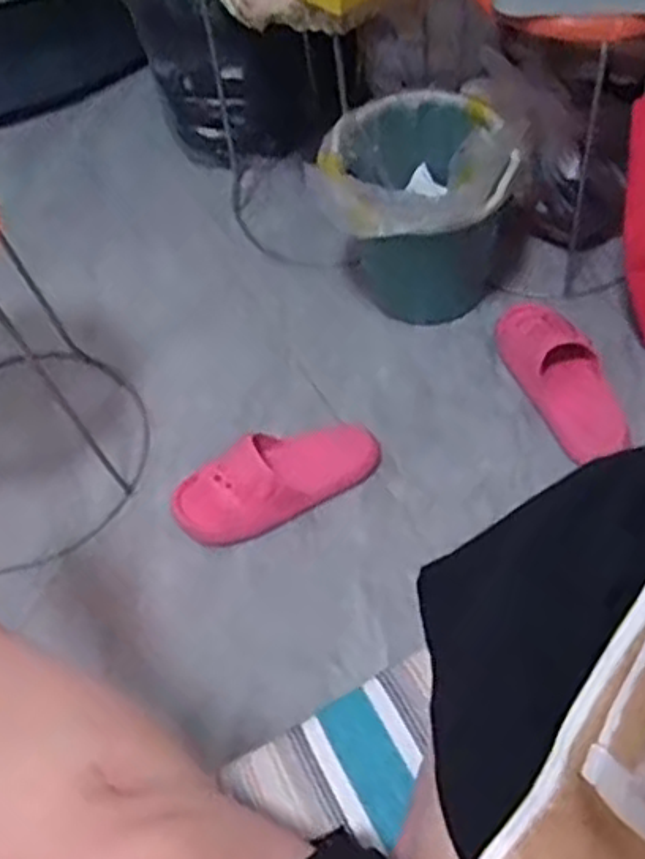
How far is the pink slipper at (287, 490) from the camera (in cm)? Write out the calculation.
Edge pixels: (181, 529), (367, 430)
True span across the line of sight ≈ 27.2 cm
Span in pixels = √((367 − 181)² + (529 − 430)²) = 211 px
Focal length ≈ 880 px
Depth = focal length × true span ÷ span in pixels = 880 × 27.2 ÷ 211 = 113.4 cm
